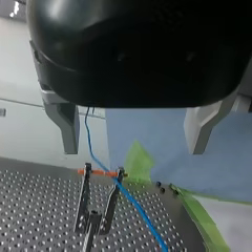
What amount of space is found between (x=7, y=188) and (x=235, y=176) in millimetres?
613

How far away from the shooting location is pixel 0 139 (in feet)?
3.575

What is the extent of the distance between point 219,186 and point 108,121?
15.93 inches

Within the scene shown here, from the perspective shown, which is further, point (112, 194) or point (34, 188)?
point (34, 188)

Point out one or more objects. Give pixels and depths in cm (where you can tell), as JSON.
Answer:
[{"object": "forked clip post", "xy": [85, 200], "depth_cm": 26.6}, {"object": "blue cable", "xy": [139, 210]}, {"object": "orange sleeve", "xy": [98, 171]}]

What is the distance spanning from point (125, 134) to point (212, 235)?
1.672 ft

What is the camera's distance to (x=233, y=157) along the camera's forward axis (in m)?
0.963

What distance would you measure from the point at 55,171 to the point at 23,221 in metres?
0.202

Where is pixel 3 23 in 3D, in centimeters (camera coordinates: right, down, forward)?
(-46.8, -39.1, 121.4)

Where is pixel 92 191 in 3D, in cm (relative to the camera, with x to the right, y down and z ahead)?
(-6.2, 12.4, 59.6)

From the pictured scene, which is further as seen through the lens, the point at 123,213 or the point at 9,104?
the point at 9,104

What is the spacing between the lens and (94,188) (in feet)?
2.003

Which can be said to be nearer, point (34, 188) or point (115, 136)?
point (34, 188)

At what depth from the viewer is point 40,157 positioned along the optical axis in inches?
44.37

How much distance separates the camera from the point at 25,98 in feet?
3.561

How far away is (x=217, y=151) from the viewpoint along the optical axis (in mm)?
979

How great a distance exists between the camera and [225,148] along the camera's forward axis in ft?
3.273

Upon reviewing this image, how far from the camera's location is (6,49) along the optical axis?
123.4 cm
